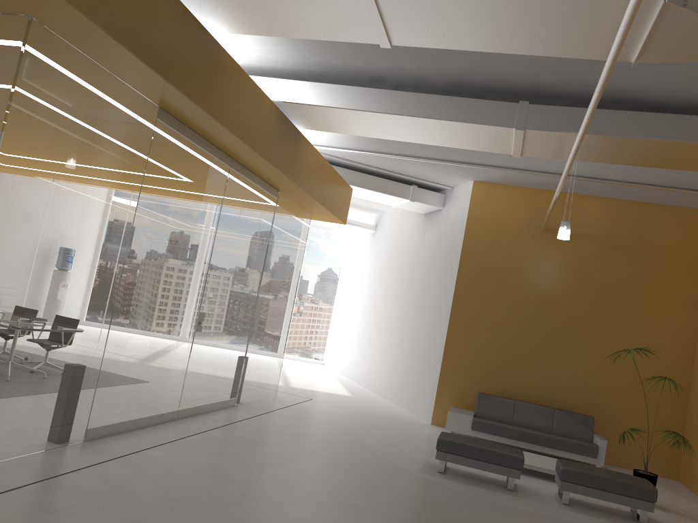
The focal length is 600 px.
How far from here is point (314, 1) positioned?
499 centimetres

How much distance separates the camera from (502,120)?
6.78 metres

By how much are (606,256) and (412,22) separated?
6959mm

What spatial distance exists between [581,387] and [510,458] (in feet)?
12.9

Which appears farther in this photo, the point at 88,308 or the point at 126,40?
the point at 88,308

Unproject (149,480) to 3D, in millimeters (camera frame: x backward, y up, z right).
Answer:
(-4924, -1785, -1624)

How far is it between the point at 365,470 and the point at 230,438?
5.16 ft

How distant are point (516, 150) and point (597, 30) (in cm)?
285

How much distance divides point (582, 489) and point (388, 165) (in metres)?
6.54

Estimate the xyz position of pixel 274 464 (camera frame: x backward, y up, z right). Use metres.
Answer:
(-6.15, -2.06, -0.76)

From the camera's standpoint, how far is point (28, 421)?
4.92 metres

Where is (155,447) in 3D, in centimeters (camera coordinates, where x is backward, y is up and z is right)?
(-592, -182, -189)

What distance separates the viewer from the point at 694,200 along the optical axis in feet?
32.1

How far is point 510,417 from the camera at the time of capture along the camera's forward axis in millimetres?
10019

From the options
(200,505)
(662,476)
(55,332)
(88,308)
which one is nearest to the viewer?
(200,505)

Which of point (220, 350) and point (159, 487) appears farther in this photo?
point (220, 350)

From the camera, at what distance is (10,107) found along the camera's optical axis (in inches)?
168

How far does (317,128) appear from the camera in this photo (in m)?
8.24

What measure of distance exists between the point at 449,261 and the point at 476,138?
4381mm

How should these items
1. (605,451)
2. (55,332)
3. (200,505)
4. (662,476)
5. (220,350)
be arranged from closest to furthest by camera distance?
(200,505), (55,332), (220,350), (605,451), (662,476)

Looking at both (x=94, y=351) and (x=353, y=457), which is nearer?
(x=94, y=351)

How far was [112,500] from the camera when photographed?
433 centimetres

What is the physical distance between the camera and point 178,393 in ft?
23.8
